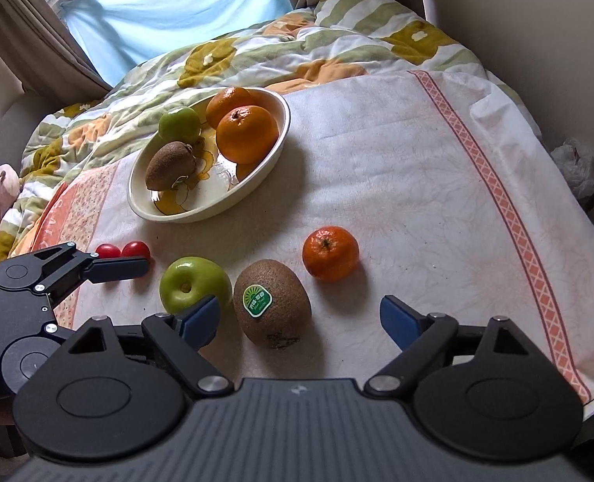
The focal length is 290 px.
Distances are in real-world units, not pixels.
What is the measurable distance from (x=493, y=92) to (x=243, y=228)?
0.295 metres

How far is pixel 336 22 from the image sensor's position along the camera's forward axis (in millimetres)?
831

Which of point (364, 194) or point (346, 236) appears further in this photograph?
point (364, 194)

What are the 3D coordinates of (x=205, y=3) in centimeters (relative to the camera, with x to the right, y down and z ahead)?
(-46.1, -118.6, 104.2)

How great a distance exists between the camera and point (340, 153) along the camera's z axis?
0.269 metres

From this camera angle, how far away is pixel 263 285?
180 millimetres

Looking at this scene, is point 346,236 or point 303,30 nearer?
point 346,236

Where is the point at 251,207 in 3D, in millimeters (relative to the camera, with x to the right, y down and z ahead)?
(-42, -30, 265)

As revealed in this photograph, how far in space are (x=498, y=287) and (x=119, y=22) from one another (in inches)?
71.79

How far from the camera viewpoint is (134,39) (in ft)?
3.654

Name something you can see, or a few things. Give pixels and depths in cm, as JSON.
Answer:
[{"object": "stickered kiwi", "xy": [271, 302], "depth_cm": 17.2}, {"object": "striped quilt", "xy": [253, 48], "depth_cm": 73.6}]

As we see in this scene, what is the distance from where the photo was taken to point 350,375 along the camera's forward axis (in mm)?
172

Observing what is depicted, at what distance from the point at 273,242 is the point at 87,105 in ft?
5.385

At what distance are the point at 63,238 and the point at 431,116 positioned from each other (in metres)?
0.530

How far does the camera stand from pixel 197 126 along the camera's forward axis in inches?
12.33

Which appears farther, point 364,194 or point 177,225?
point 177,225

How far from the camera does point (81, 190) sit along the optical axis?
1.307 ft

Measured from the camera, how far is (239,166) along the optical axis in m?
0.287
